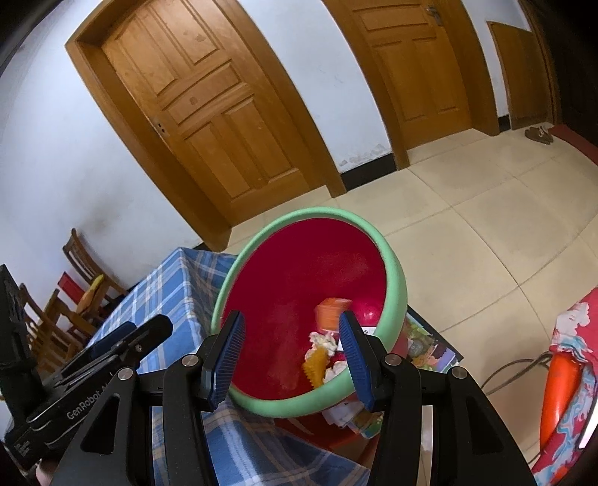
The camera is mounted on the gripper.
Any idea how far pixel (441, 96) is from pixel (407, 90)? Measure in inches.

~11.0 in

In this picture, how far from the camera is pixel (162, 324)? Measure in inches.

Estimated at 5.6 in.

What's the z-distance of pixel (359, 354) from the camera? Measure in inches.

Depth: 3.3 in.

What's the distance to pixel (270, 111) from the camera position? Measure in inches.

Maybe 45.7 in.

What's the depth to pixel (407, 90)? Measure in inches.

It's about 41.2 in away.

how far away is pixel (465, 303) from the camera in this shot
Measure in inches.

Its depth is about 22.7 in.

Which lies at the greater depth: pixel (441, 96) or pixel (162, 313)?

Pixel (441, 96) sits farther back.

